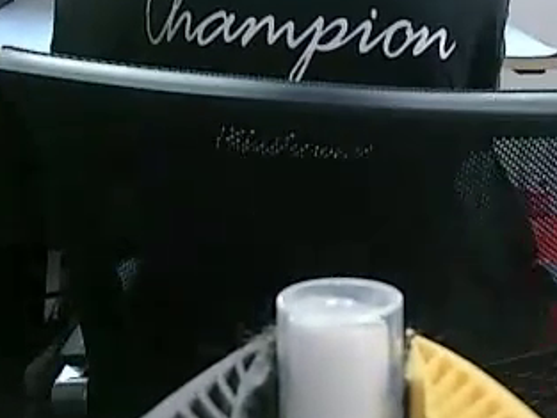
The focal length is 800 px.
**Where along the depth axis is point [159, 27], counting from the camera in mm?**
699 mm from the camera.

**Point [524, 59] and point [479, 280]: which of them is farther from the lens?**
Point [524, 59] is further away.

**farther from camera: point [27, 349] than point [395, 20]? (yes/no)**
yes

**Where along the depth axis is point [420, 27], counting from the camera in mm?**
691 mm from the camera.

